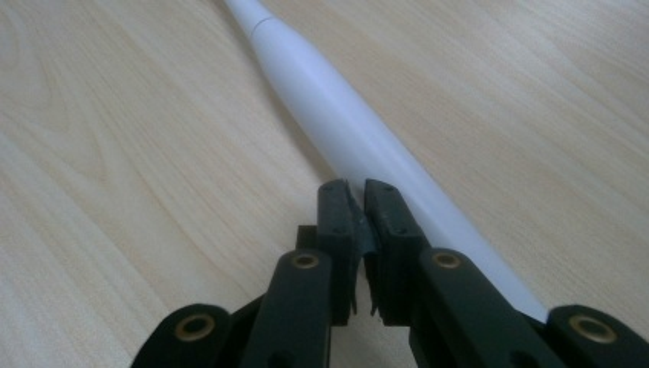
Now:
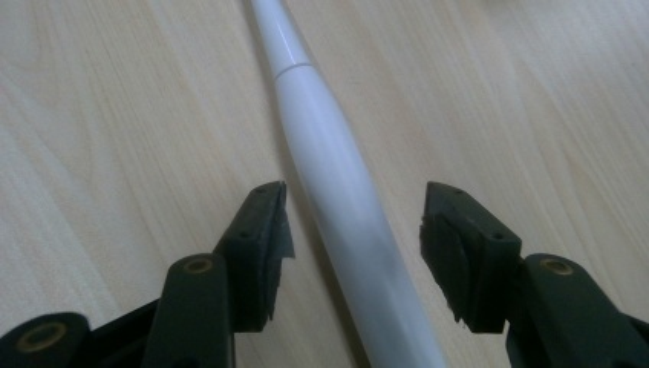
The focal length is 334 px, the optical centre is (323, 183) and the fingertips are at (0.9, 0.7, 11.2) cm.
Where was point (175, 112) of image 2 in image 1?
[168, 106]
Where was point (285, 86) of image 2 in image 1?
[259, 40]
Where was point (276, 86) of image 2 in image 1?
[251, 44]
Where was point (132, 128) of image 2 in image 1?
[133, 128]
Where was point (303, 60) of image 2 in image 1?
[269, 15]
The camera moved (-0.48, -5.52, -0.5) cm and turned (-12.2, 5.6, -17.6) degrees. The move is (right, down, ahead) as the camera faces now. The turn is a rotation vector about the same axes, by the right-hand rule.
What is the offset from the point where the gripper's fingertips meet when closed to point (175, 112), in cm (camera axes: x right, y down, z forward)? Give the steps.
In image 1: (168, 106)
Lens distortion: small
Without the rotation = (168, 106) rotated by (12.2, -5.6, 17.6) degrees = (157, -37)
Shift in y = -37 - 112 = -149 px
Pixels from centre = -37 - 183 = -220 px
Depth = (focal length · move down - pixels from centre · move ahead) / shift = (334 · (-5.52) - (-220) · (-0.5)) / (-149) = (-1843.68 - 110) / (-149) = -1953.68 / (-149) = 13.1 cm
Right of the camera = (x - centre x) · depth / focal length = (175 - 323) · 13.1 / 334 = -5.8 cm
Down from the camera = (y - centre y) · depth / focal length = (112 - 183) · 13.1 / 334 = -2.8 cm
From the fingertips = (right, down, depth) - fingertips = (-5.8, -2.8, 13.1) - (0.9, 0.7, 11.2) = (-6.7, -3.5, 1.9) cm
Would closing now pinch that exact spot? no
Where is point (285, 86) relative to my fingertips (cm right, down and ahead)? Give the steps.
In image 1: (259, 40)
Lens distortion: small
Without the rotation = (259, 40) rotated by (12.2, -5.6, 17.6) degrees = (280, -78)
Shift in y = -78 - 86 = -164 px
Pixels from centre = -78 - 183 = -261 px
Depth = (focal length · move down - pixels from centre · move ahead) / shift = (334 · (-5.52) - (-261) · (-0.5)) / (-164) = (-1843.68 - 130.5) / (-164) = -1974.18 / (-164) = 12.0 cm
Right of the camera = (x - centre x) · depth / focal length = (285 - 323) · 12.0 / 334 = -1.4 cm
Down from the camera = (y - centre y) · depth / focal length = (86 - 183) · 12.0 / 334 = -3.5 cm
From the fingertips = (right, down, depth) - fingertips = (-1.4, -3.5, 12.0) - (0.9, 0.7, 11.2) = (-2.3, -4.2, 0.8) cm
Would closing now pinch that exact spot? no
